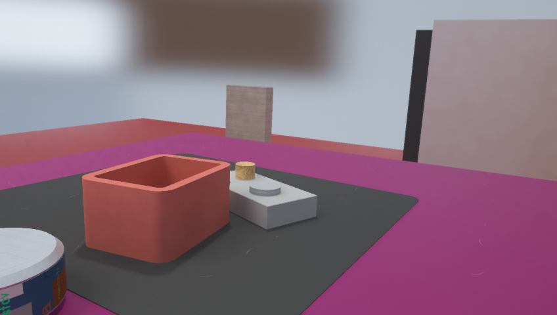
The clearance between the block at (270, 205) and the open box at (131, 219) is 0.6 inches.
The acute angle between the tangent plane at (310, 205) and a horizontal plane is 90°.
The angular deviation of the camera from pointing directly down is 78°.
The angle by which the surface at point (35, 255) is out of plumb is 90°.
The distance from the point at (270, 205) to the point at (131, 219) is 4.9 inches.
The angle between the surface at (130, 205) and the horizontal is 90°.
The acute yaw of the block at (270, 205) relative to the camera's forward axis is 40°.
